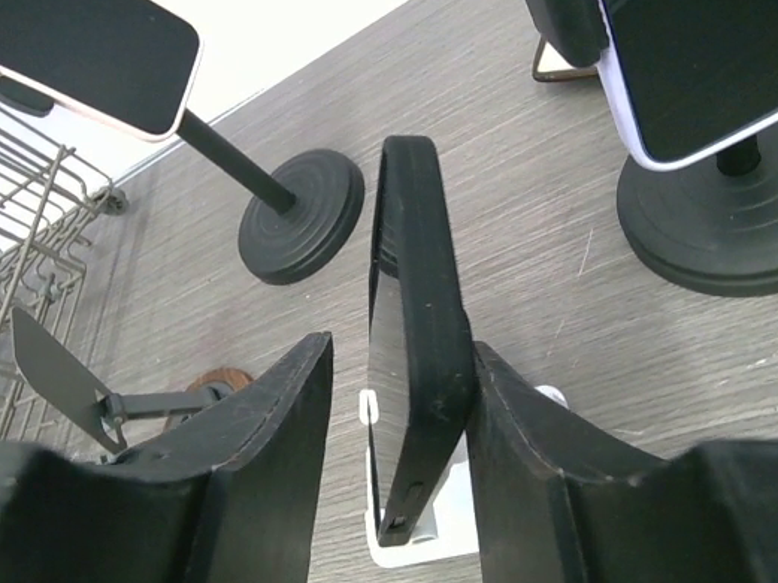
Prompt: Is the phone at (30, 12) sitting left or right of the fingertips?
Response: It's left for the phone at (30, 12).

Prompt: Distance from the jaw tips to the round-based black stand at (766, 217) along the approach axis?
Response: Roughly 3.7 inches ahead of the tips.

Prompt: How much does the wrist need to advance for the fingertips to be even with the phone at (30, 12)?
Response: Around 7.7 inches forward.

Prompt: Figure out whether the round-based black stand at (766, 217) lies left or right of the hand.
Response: Right.

